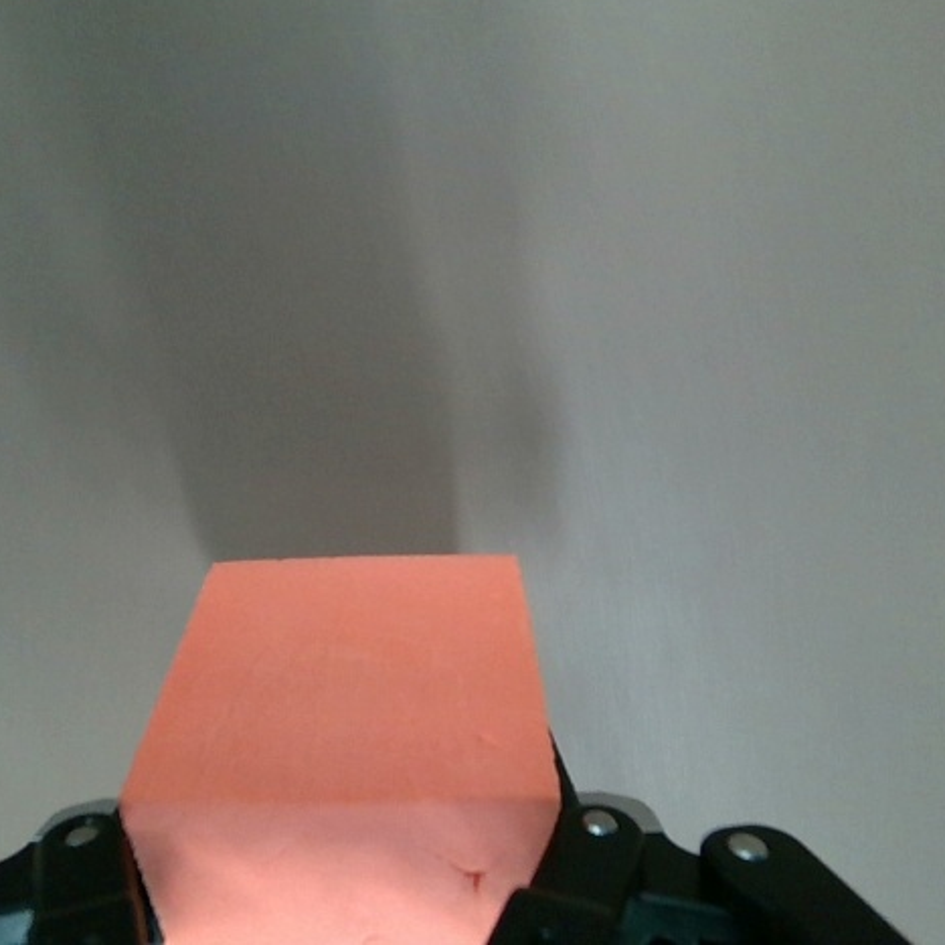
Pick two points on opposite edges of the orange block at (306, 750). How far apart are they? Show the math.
Actual span ≈ 6.2 cm
Endpoints: (138, 750), (551, 750)
Apparent span = 551 - 138 = 413 px
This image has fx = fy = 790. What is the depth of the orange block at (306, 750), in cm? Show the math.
Depth = focal length × actual span / apparent span = 790 × 6.2 / 413 = 11.9 cm
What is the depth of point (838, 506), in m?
0.22
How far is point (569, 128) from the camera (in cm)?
19.8
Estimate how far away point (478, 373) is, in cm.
21.1
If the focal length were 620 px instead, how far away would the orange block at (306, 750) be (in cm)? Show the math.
Depth = focal length × actual span / apparent span = 620 × 6.2 / 413 = 9.3 cm
